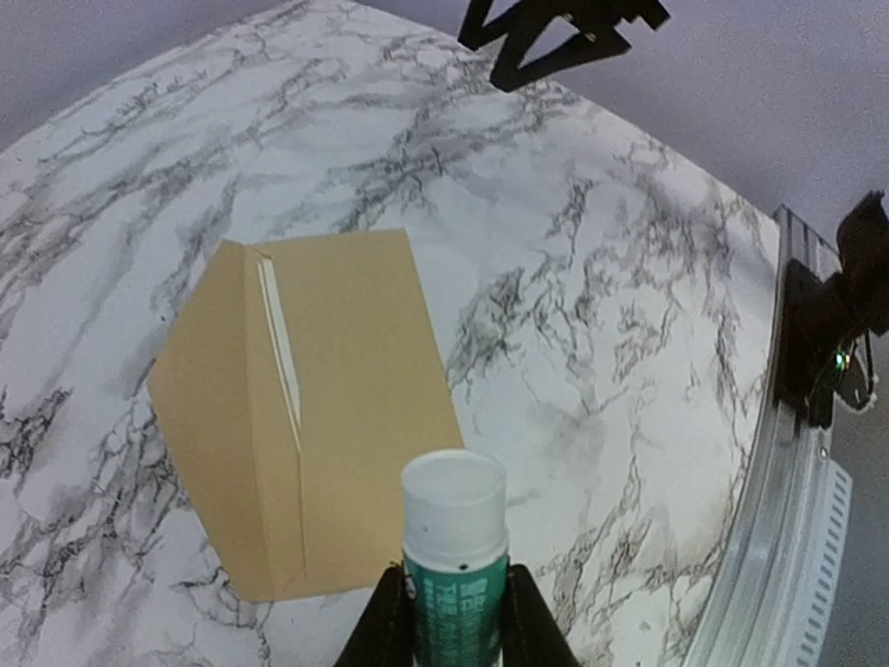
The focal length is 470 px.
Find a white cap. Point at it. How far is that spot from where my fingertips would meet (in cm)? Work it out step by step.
Where the fingertips would meet: at (457, 587), depth ~ 9.3 cm
White cap: at (454, 487), depth ~ 7.3 cm
Ahead = object depth - fingertip depth = 7.3 - 9.3 = -2.0 cm
Right of the fingertips ~ -0.1 cm
Down from the fingertips ~ -3.0 cm
Distance = sqrt(ahead**2 + right**2 + down**2) = sqrt((-2.0)**2 + (-0.1)**2 + (-3.0)**2) = 3.6 cm
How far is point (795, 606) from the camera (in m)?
0.23
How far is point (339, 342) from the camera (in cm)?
26.6
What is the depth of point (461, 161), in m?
0.37
